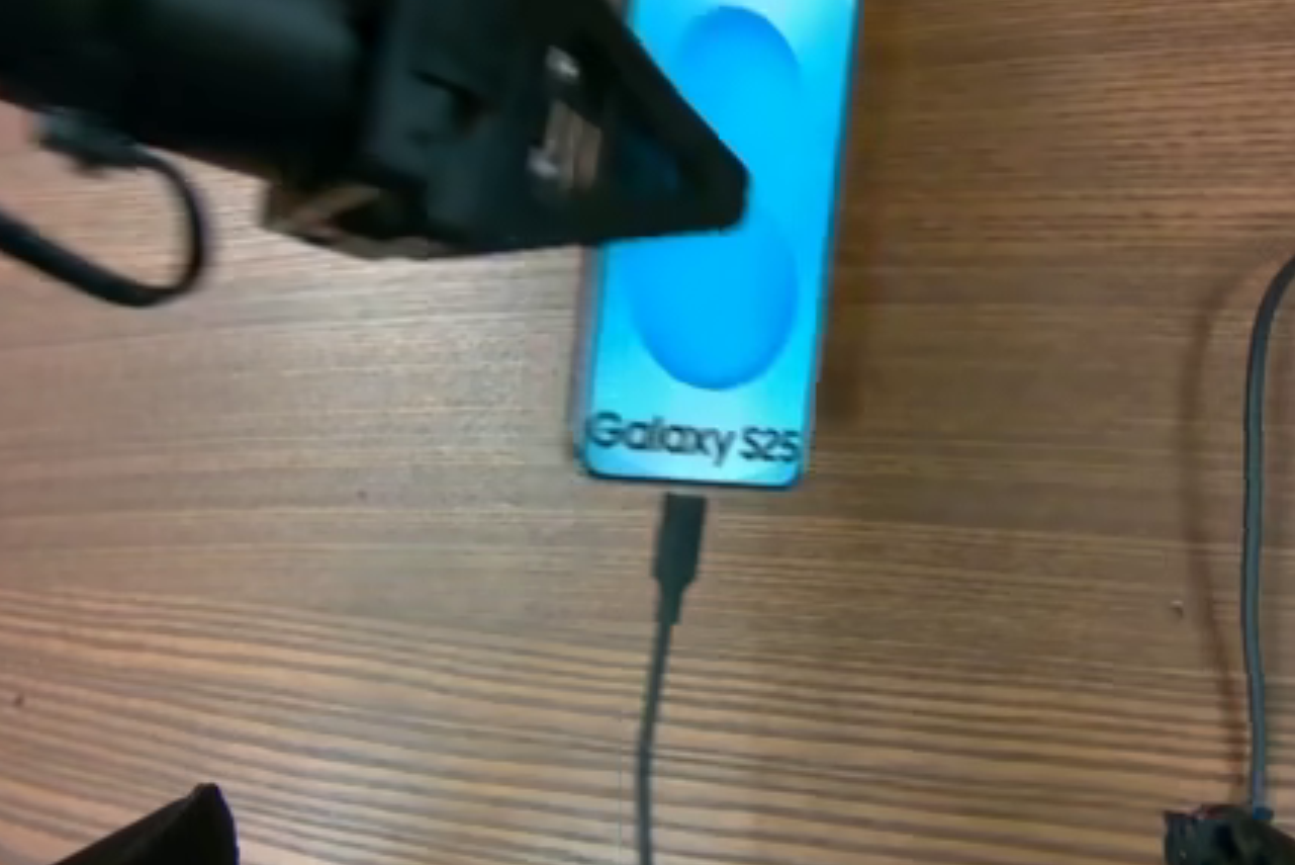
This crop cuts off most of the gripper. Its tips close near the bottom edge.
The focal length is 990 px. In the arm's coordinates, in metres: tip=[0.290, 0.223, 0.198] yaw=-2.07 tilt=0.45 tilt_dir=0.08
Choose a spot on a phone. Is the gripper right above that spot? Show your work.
Phone: pixel (702, 323)
Where the gripper would land: (890, 569)
Gap right in the picture ~ -0.052 m
Gap up in the picture ~ 0.072 m
Picture right, in the arm's axes = (cos(yaw), sin(yaw)) = (cos(-2.07), sin(-2.07)) = (-0.479, -0.878)
Picture up, in the arm's axes = (-sin(yaw), cos(yaw)) = (0.878, -0.479)
Move = gap right * picture right + gap up * picture up = -0.052 * (-0.479, -0.878) + 0.072 * (0.878, -0.479) = (0.088, 0.011) m
New position = tip + move = (0.290, 0.223) + (0.088, 0.011) = (0.378, 0.234) m
Distance to move = sqrt(0.088**2 + 0.011**2) = 0.089 m
Lined up (within 0.02 m)? 0.089 >= 0.02, so no
